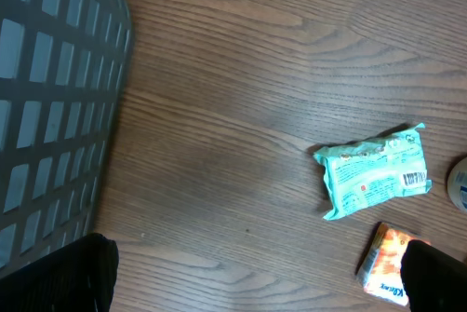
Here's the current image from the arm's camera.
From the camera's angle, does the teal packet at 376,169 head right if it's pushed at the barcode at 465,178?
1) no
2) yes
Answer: 2
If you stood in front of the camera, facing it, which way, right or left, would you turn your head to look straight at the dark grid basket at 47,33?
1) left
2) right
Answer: 2
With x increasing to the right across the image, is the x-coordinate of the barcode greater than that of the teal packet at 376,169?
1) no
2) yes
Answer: 2
